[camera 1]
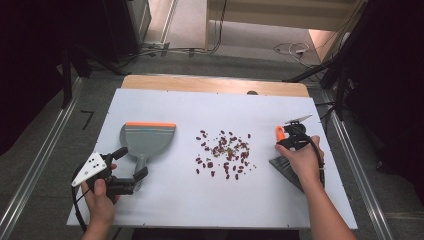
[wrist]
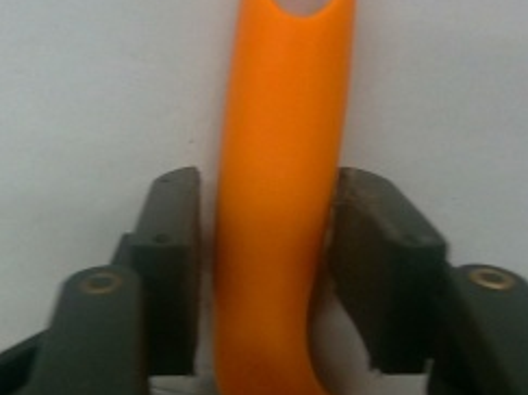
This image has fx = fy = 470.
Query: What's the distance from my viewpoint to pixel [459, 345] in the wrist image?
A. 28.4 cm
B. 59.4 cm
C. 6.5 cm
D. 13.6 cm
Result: C
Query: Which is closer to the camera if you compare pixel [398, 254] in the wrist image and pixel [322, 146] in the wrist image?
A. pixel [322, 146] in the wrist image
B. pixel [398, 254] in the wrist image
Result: B
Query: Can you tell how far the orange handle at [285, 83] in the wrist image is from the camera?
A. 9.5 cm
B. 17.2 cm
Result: A
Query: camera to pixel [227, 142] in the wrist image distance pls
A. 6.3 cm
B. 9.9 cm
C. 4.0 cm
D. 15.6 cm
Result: B
